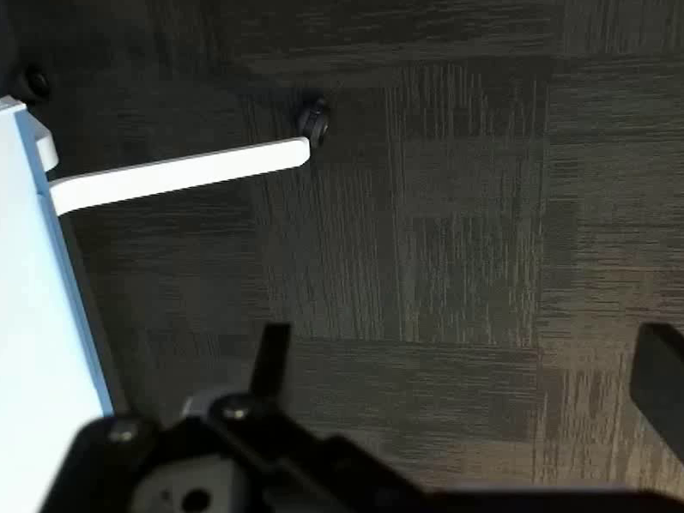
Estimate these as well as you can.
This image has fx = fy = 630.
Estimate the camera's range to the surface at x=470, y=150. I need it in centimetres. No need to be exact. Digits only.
119
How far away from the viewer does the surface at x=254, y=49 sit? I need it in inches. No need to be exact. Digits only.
47
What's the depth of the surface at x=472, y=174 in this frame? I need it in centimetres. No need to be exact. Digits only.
121
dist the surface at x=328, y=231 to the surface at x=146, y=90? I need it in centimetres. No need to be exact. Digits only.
47
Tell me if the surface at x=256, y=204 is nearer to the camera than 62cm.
No
